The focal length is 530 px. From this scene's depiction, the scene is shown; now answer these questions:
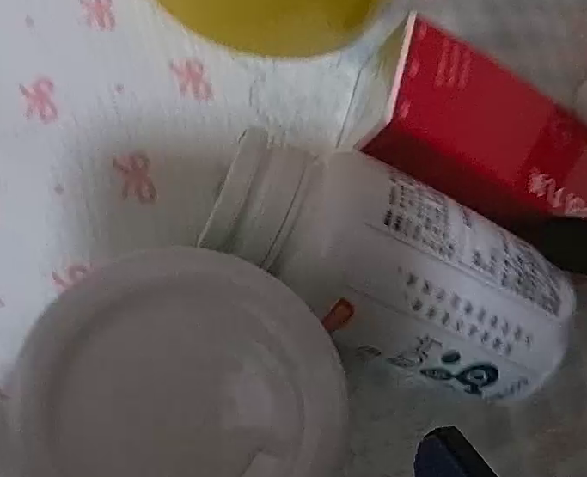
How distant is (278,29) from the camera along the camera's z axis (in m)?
0.146

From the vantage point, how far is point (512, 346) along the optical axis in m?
0.124

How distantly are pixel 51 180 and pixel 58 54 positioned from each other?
0.130ft

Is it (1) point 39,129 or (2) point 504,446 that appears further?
(2) point 504,446

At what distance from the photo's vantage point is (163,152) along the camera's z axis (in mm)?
140

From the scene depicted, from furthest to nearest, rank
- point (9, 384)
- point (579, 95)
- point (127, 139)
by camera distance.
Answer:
point (579, 95), point (127, 139), point (9, 384)

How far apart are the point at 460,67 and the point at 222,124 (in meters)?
0.069

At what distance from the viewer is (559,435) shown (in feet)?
0.529

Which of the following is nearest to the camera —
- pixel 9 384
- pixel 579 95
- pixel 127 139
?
pixel 9 384

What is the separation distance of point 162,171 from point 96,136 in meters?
0.021

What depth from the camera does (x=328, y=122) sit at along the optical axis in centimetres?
15.9

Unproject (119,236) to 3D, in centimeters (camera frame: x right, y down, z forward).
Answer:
(-4.5, -0.1, 13.2)

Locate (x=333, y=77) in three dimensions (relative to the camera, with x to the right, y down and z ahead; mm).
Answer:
(14, -51, 163)

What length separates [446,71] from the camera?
135mm

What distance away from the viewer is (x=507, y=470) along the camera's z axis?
0.152 metres

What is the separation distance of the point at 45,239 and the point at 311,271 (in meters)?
0.068

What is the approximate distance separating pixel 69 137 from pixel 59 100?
12 millimetres

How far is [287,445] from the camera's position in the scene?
0.102 metres

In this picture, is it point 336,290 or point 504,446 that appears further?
point 504,446

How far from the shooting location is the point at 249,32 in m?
0.148

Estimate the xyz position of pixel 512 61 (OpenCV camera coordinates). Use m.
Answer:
(0.090, -0.071, 0.192)

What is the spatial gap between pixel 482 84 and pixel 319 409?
0.097 m

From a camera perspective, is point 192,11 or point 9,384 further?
point 192,11
